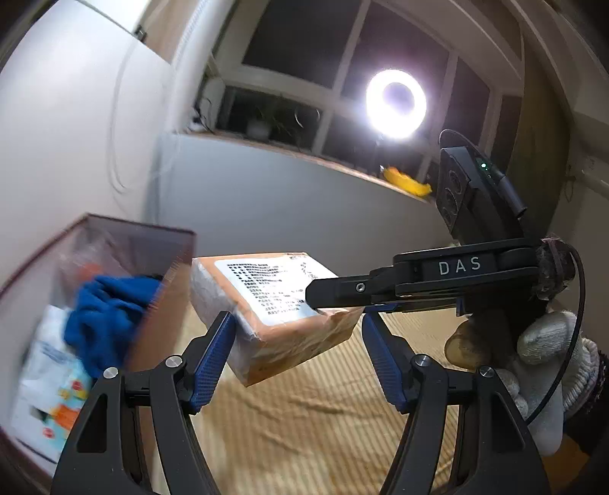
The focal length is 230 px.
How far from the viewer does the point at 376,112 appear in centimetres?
75.1

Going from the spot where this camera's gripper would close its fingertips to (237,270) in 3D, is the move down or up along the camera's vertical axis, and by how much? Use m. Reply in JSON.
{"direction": "up", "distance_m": 0.024}

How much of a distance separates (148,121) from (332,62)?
1.26 meters

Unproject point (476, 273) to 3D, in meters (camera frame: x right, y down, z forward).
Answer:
(0.072, 0.009, 0.077)

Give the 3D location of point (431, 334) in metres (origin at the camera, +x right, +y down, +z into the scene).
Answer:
(0.252, 0.158, 0.383)

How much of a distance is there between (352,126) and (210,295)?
1.54m

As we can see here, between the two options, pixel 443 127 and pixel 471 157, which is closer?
pixel 471 157

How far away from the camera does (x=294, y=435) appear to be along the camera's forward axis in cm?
17.9

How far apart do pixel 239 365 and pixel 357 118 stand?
159.4 cm

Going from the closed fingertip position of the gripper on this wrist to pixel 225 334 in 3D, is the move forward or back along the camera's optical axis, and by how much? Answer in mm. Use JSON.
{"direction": "back", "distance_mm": 28}

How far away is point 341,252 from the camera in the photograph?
2.839ft

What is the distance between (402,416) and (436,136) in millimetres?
1994

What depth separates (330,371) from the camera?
26.4cm

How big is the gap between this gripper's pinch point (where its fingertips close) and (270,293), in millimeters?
22

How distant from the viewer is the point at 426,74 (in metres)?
1.24

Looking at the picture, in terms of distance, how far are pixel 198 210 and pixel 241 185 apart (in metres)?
0.16

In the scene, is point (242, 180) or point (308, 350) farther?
point (242, 180)

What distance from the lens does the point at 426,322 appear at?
1.370ft

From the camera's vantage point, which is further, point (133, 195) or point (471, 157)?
point (133, 195)

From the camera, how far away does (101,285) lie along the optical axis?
0.17m

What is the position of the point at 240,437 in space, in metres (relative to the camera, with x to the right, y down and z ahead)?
(-0.055, 0.171, 0.163)

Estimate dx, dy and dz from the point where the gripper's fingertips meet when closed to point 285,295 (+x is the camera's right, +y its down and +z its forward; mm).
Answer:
(-9, -9, 9)

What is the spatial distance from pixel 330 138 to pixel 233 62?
0.79m

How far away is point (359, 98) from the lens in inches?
49.85

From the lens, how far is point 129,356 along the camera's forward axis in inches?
4.27

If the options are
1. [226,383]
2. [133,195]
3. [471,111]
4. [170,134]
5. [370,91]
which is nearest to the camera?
[226,383]

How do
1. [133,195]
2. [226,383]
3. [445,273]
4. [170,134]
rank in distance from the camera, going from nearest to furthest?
1. [445,273]
2. [226,383]
3. [133,195]
4. [170,134]
